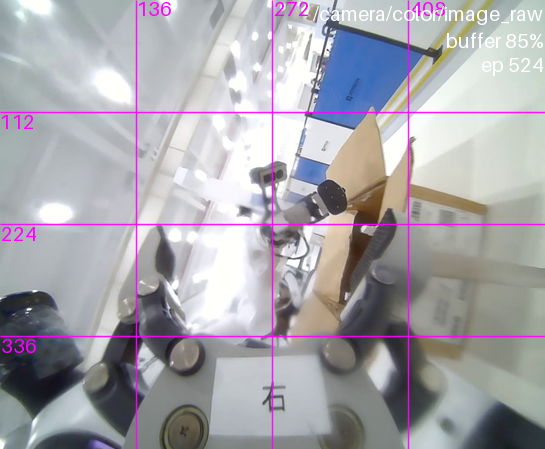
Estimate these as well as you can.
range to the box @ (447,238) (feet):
1
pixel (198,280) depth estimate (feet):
22
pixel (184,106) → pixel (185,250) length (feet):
14
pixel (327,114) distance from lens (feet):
11
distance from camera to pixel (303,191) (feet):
21
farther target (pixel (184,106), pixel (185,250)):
pixel (185,250)
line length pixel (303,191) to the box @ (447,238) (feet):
21
